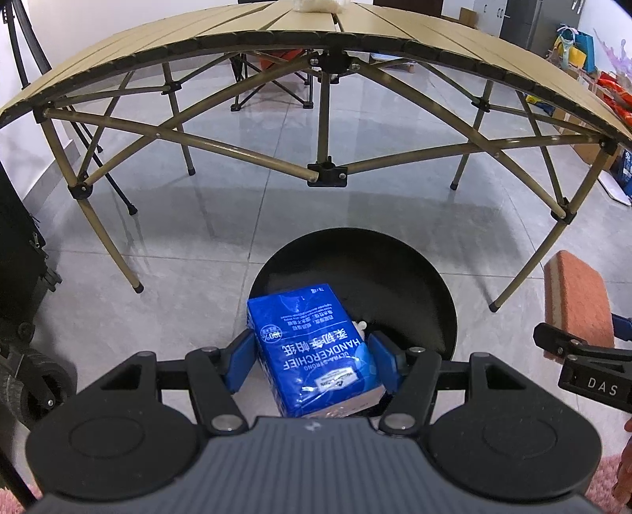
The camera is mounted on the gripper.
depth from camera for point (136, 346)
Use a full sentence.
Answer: The picture puts point (136, 346) at a depth of 20.3 in.
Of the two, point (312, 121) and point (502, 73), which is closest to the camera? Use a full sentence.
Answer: When point (312, 121) and point (502, 73) are compared by distance to the camera, the closer is point (502, 73).
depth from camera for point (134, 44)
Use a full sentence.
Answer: Point (134, 44) lies at roughly 8.1 in from the camera.
